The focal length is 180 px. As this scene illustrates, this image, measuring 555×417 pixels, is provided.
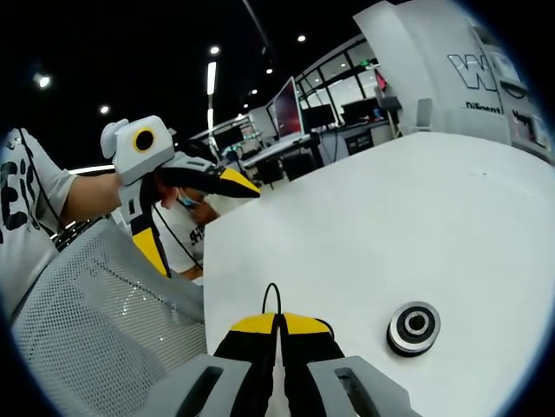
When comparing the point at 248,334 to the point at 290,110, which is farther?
the point at 290,110

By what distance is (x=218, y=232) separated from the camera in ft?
1.393

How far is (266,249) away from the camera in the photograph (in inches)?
11.17

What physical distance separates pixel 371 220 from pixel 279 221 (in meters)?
0.174

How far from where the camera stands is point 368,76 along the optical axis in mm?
2136

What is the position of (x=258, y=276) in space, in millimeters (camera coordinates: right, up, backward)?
(-27, -72, -232)

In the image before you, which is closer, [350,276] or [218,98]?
[350,276]

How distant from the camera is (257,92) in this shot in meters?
3.691

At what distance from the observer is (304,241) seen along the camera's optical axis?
0.868 feet

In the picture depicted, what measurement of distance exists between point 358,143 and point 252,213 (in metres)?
1.843

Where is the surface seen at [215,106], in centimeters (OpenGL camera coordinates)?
(-150.7, 272.5, -354.6)

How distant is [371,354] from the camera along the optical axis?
3.88 inches

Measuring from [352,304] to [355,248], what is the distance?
0.265ft

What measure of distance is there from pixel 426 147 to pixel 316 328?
70.4 cm

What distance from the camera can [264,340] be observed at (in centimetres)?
7.0

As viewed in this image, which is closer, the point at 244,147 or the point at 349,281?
the point at 349,281

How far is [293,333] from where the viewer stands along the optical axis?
0.077 metres
